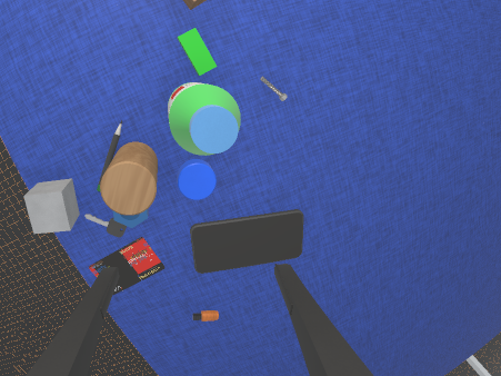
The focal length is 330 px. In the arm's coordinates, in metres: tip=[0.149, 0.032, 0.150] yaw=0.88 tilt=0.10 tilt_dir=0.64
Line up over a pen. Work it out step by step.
Pen: at (110, 152)
Where the gripper would land: (175, 151)
Gap right in the picture ≈ -0.072 m
Gap up in the picture ≈ 0.004 m
Picture right, in the arm's axes = (cos(yaw), sin(yaw)) = (cos(0.88), sin(0.88)) = (0.637, 0.771)
Picture up, in the arm's axes = (-sin(yaw), cos(yaw)) = (-0.771, 0.637)
Move = gap right × picture right + gap up × picture up = -0.072 × (0.637, 0.771) + 0.004 × (-0.771, 0.637) = (-0.049, -0.053) m
New position = tip + move = (0.149, 0.032) + (-0.049, -0.053) = (0.100, -0.021) m
Length of the move = √((-0.049)² + (-0.053)²) = 0.072 m
Lined up before moving (within 0.02 m)? 0.072 ≥ 0.02, so no
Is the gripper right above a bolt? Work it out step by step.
Bolt: at (274, 89)
Where the gripper would land: (175, 151)
Gap right in the picture ≈ 0.110 m
Gap up in the picture ≈ 0.068 m
Picture right, in the arm's axes = (cos(yaw), sin(yaw)) = (cos(0.88), sin(0.88)) = (0.637, 0.771)
Picture up, in the arm's axes = (-sin(yaw), cos(yaw)) = (-0.771, 0.637)
Move = gap right × picture right + gap up × picture up = 0.110 × (0.637, 0.771) + 0.068 × (-0.771, 0.637) = (0.018, 0.128) m
New position = tip + move = (0.149, 0.032) + (0.018, 0.128) = (0.167, 0.160) m
Length of the move = √(0.018² + 0.128²) = 0.129 m
Lined up (within 0.02 m)? 0.129 ≥ 0.02, so no
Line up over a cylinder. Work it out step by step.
Cylinder: at (196, 179)
Where the gripper would land: (175, 151)
Gap right in the picture ≈ 0.020 m
Gap up in the picture ≈ -0.027 m
Picture right, in the arm's axes = (cos(yaw), sin(yaw)) = (cos(0.88), sin(0.88)) = (0.637, 0.771)
Picture up, in the arm's axes = (-sin(yaw), cos(yaw)) = (-0.771, 0.637)
Move = gap right × picture right + gap up × picture up = 0.020 × (0.637, 0.771) + (-0.027) × (-0.771, 0.637) = (0.034, -0.002) m
New position = tip + move = (0.149, 0.032) + (0.034, -0.002) = (0.183, 0.030) m
Length of the move = √(0.034² + (-0.002)²) = 0.034 m
Lined up before moving (within 0.02 m)? 0.034 ≥ 0.02, so no
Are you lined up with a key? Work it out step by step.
Key: at (109, 225)
Where the gripper would land: (175, 151)
Gap right in the picture ≈ -0.083 m
Gap up in the picture ≈ -0.084 m
Picture right, in the arm's axes = (cos(yaw), sin(yaw)) = (cos(0.88), sin(0.88)) = (0.637, 0.771)
Picture up, in the arm's axes = (-sin(yaw), cos(yaw)) = (-0.771, 0.637)
Move = gap right × picture right + gap up × picture up = -0.083 × (0.637, 0.771) + (-0.084) × (-0.771, 0.637) = (0.012, -0.118) m
New position = tip + move = (0.149, 0.032) + (0.012, -0.118) = (0.161, -0.086) m
Length of the move = √(0.012² + (-0.118)²) = 0.119 m
Lined up (within 0.02 m)? 0.119 ≥ 0.02, so no
